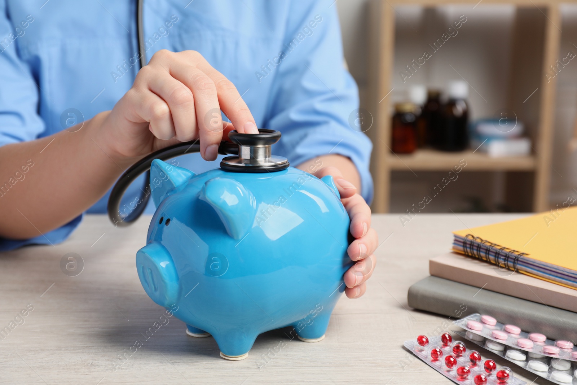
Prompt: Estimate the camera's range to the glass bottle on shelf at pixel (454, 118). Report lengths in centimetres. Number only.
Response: 122.1

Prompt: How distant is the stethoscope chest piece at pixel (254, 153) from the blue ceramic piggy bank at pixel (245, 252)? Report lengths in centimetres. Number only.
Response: 7.7

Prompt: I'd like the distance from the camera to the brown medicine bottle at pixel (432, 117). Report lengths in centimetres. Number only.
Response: 124.8

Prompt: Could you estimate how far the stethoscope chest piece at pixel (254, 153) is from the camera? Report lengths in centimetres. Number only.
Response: 57.5

